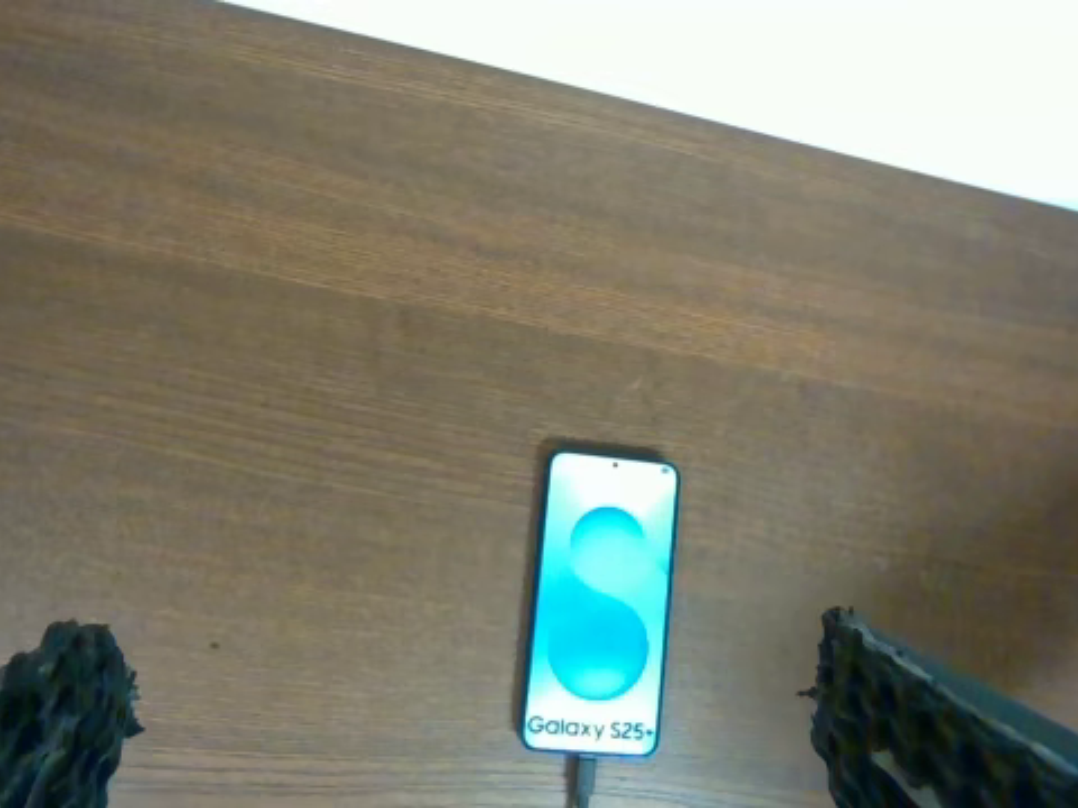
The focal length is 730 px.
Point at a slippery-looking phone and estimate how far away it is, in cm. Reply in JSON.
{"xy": [607, 519], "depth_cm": 40.1}
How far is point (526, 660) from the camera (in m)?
0.390
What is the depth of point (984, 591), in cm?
44.7
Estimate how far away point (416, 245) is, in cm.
40.9
